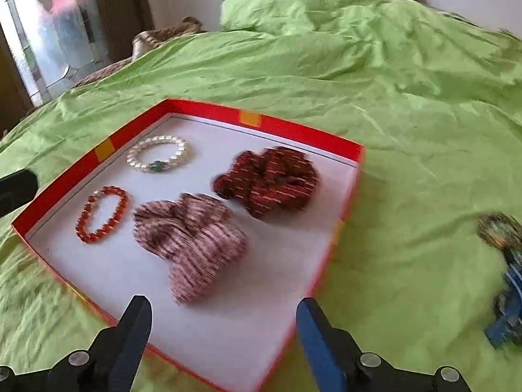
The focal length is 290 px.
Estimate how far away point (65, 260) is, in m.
0.235
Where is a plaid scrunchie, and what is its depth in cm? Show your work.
Pixel: (194, 238)
Edges: (160, 258), (230, 211)
Size in pixels = sqrt((230 - 160)^2 + (258 - 211)^2) = 84 px
True size ≈ 6.4 cm
Depth = focal length * true size / size in pixels = 290 * 6.4 / 84 = 22.1 cm
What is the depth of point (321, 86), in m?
0.423
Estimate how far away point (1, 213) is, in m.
0.112
